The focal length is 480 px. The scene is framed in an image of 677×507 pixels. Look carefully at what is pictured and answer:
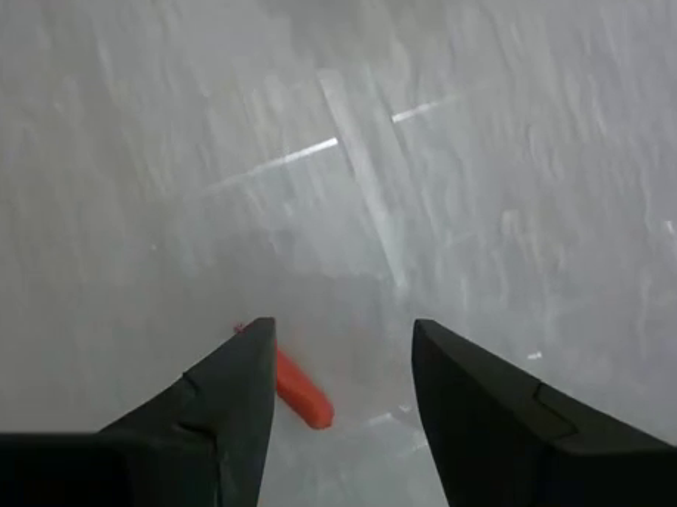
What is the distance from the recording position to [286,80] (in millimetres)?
210

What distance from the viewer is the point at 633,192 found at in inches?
9.27

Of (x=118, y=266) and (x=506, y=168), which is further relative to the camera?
(x=506, y=168)

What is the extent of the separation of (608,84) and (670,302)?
108 mm

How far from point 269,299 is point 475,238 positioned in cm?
9.8

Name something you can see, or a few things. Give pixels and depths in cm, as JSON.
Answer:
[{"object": "red stick", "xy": [304, 394], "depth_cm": 19.8}]

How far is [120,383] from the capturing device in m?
0.20

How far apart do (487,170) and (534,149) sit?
2.5 centimetres

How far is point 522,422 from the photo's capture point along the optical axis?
6.4 cm

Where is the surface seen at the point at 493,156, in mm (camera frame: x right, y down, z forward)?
(71, -44, 225)

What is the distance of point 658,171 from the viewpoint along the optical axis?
0.24 meters

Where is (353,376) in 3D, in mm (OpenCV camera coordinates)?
(6, 55, 213)

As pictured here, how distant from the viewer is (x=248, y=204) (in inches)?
8.14

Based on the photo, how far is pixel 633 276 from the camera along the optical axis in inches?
9.24

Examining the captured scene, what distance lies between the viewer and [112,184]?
0.20m

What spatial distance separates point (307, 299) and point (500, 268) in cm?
9.0
